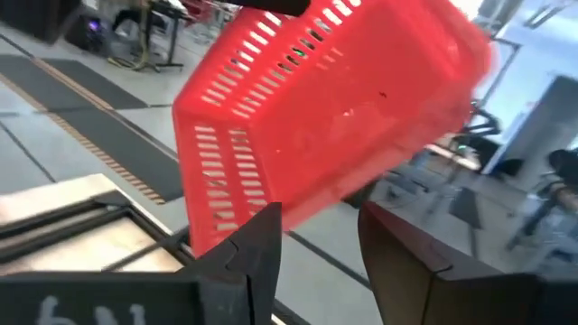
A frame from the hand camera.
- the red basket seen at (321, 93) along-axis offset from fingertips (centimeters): 11.4
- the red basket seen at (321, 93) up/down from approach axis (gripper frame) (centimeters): up: 2.9
